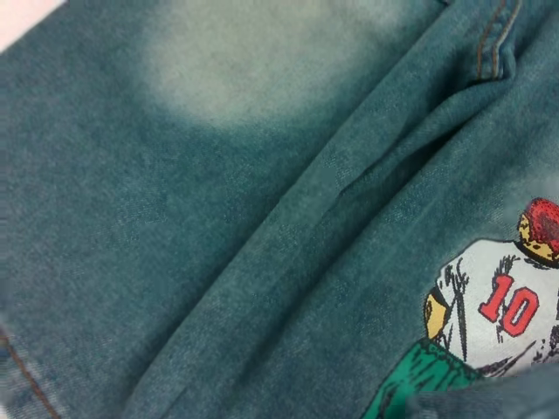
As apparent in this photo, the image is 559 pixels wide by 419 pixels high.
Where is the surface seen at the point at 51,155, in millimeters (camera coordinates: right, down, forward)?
(-99, -25, 238)

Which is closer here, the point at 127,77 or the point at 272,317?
the point at 272,317

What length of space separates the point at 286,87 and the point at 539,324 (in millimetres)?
148

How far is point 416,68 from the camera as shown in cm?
22.0

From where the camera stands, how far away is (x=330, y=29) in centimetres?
26.5

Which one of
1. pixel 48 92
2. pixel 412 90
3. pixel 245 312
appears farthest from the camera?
pixel 48 92

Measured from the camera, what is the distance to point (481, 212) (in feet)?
0.734

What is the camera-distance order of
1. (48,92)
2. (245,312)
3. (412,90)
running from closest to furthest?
(245,312) → (412,90) → (48,92)

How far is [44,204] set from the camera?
0.229 meters

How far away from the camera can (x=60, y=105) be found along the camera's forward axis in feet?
0.809

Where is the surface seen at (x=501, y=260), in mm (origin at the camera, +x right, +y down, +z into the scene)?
(92, 20, 218)

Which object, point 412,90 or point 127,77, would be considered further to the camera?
point 127,77

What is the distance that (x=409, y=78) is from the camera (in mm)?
218

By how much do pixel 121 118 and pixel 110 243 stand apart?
61 millimetres

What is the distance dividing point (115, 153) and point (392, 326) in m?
0.140

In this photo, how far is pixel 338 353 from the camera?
0.661ft

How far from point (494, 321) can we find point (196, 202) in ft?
0.425

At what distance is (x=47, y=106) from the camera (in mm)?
246

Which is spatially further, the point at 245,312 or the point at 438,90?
the point at 438,90

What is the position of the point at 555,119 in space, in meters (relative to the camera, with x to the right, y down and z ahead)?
(0.126, -0.041, 0.241)

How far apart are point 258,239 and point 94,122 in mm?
103

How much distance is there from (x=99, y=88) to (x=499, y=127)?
18.0 cm

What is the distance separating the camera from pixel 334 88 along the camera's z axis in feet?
0.826
